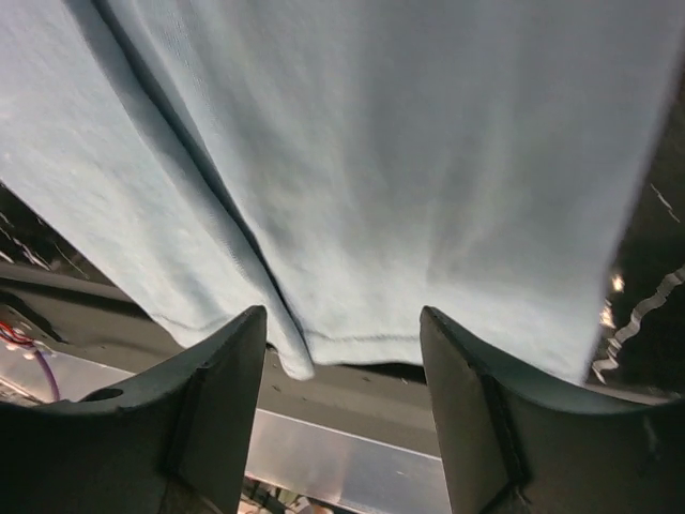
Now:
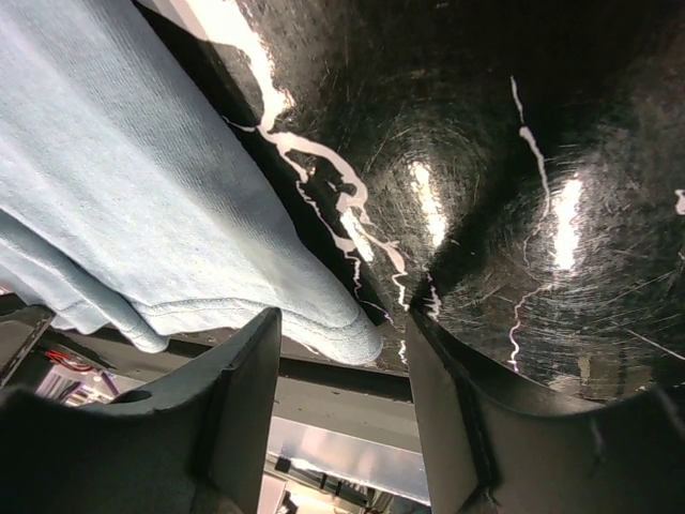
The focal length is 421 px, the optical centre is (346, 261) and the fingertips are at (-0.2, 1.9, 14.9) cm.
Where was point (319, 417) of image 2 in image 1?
[321, 408]
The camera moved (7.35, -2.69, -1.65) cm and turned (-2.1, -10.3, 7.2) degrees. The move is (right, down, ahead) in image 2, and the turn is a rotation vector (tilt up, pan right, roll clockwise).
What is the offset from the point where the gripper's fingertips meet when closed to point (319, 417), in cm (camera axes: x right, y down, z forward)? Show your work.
Match in image 1: (321, 408)
Lens distortion: small
Without the rotation = (321, 408) rotated by (2.1, 10.3, -7.2) degrees = (414, 389)
Parallax in x = 414 - 319 = 95 px
Pixels from centre = 414 - 346 = 68 px
Depth = (focal length * move right - pixels from centre * move ahead) / parallax = (421 * 7.35 - 68 * (-1.65)) / 95 = (3094.35 - (-112.2)) / 95 = 3206.55 / 95 = 33.8 cm
Right of the camera = (x - centre x) * depth / focal length = (319 - 346) * 33.8 / 421 = -2.2 cm
Down from the camera = (y - centre y) * depth / focal length = (417 - 261) * 33.8 / 421 = 12.5 cm
From the fingertips = (right, down, depth) - fingertips = (-2.2, 12.5, 33.8) - (-0.2, 1.9, 14.9) = (-2.0, 10.6, 18.9) cm
Between the fingers? no
